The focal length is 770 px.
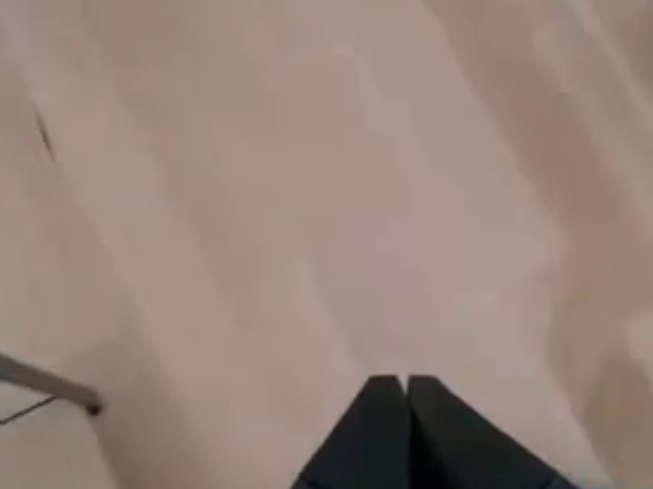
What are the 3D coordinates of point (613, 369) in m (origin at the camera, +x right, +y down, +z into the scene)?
(0.161, 0.070, 0.423)

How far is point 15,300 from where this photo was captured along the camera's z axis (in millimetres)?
415

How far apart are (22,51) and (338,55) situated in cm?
18.6

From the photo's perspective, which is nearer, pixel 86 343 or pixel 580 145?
pixel 86 343

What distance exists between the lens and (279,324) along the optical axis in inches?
16.51

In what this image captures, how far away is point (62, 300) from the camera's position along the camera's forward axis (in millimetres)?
416

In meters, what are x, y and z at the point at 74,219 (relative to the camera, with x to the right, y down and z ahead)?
(-0.140, -0.014, 0.428)

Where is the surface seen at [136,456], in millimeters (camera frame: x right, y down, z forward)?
(-100, 112, 396)

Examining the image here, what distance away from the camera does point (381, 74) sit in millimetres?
463

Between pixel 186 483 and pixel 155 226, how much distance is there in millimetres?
141

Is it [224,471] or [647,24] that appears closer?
[224,471]

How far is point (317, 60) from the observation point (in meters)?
0.46

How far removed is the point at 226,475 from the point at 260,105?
0.692 ft

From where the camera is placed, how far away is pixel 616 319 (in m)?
0.43

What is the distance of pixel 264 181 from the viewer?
1.446 ft

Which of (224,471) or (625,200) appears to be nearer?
(224,471)

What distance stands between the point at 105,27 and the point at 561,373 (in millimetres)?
332

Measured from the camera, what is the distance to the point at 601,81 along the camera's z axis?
470 mm

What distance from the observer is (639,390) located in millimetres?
421

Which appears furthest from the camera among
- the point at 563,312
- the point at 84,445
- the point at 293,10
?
the point at 293,10

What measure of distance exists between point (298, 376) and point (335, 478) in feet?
1.13

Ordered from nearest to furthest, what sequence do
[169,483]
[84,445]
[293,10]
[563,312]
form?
[84,445] → [169,483] → [563,312] → [293,10]

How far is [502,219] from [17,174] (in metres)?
0.28
